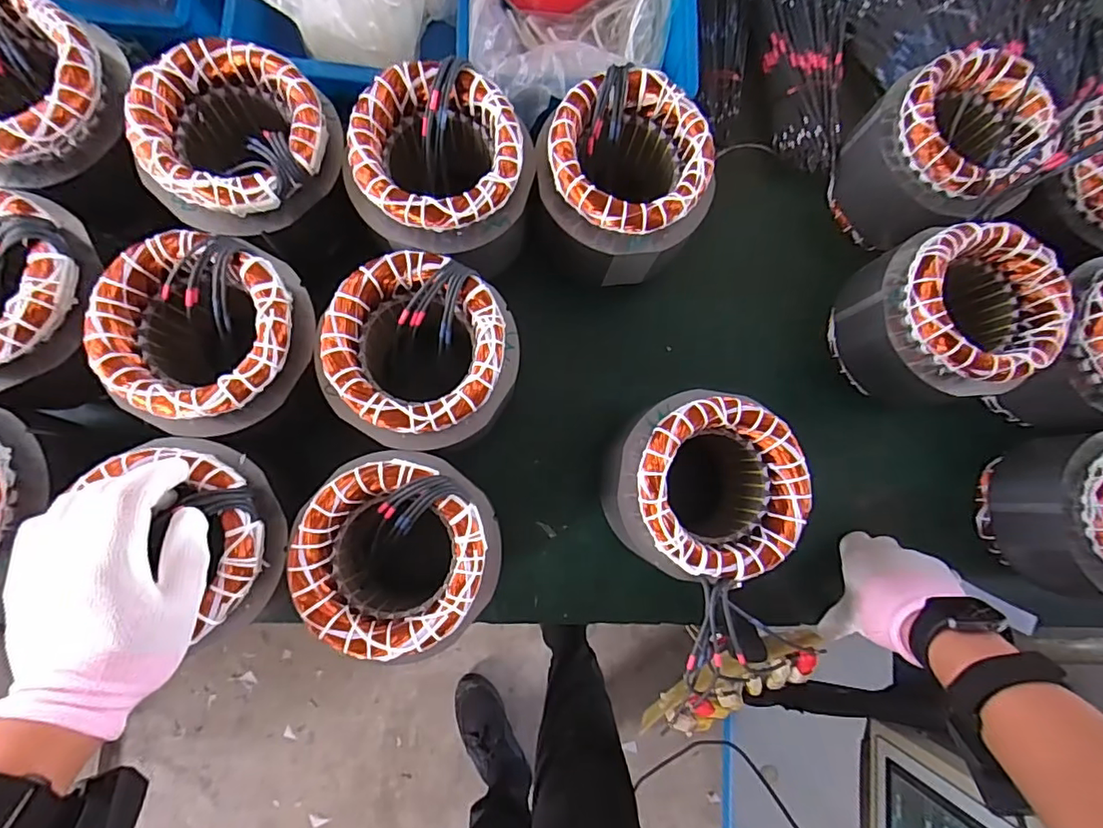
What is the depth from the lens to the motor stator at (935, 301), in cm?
48.7
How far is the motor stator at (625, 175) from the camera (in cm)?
46.3
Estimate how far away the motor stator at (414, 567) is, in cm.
43.4
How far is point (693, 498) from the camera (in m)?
0.383
